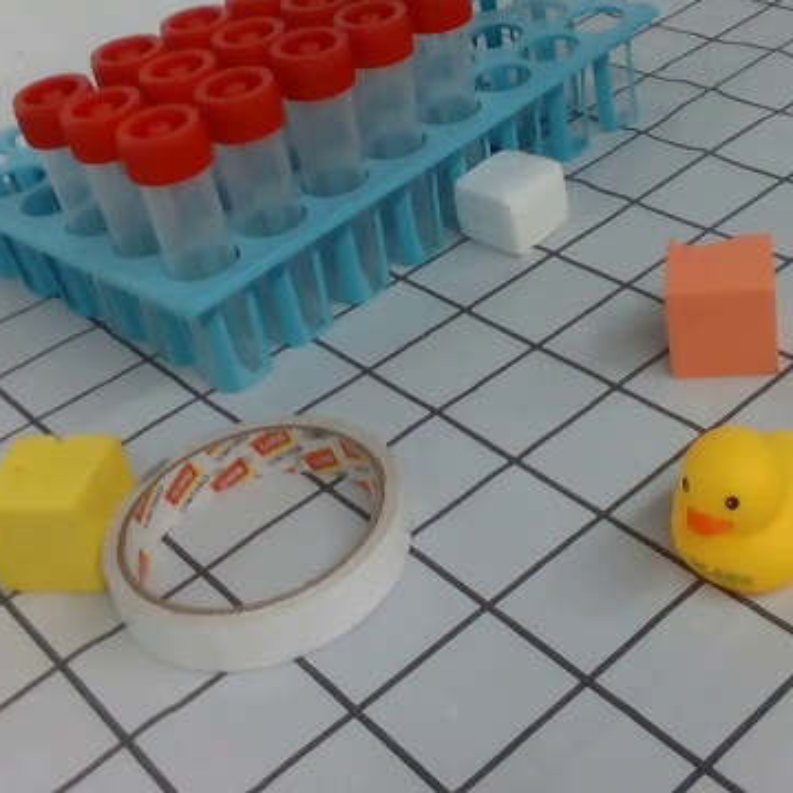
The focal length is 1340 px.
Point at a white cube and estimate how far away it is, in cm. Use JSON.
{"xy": [511, 202], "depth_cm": 54.5}
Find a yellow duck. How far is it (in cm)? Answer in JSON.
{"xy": [756, 515], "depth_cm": 37.7}
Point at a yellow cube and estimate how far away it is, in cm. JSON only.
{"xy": [40, 515], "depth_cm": 40.7}
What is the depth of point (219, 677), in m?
0.39
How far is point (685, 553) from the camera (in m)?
0.39
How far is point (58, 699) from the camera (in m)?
0.39
